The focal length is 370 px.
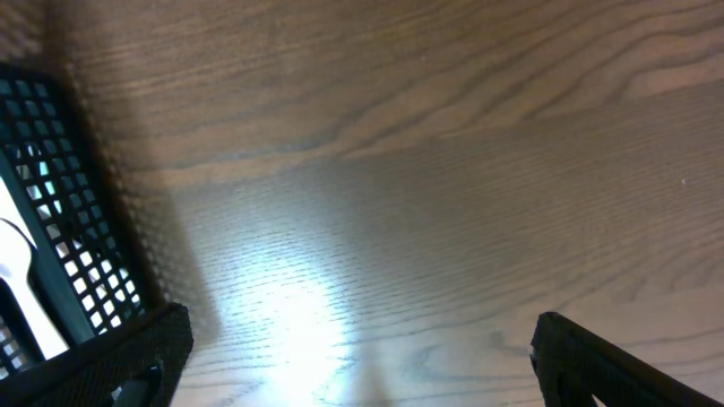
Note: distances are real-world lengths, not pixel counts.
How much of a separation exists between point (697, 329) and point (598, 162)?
19.6cm

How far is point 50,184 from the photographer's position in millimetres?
236

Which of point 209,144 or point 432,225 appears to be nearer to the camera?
point 209,144

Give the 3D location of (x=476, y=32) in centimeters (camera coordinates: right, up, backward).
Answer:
(8.6, 12.4, -26.5)

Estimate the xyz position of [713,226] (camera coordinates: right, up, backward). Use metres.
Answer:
(0.303, -0.021, -0.311)

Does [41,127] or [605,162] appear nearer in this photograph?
[41,127]

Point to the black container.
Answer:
[68,260]

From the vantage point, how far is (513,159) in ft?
0.951

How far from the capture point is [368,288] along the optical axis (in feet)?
1.025

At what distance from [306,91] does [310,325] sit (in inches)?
7.67

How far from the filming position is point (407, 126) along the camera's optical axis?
11.03 inches

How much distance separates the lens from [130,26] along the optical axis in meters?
0.255

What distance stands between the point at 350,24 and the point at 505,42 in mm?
114

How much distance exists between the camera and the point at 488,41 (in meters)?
0.267

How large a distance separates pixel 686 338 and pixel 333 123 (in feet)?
1.239

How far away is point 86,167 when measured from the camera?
26.5cm

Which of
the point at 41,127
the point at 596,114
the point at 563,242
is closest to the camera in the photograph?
the point at 41,127

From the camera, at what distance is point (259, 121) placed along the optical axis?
275 millimetres
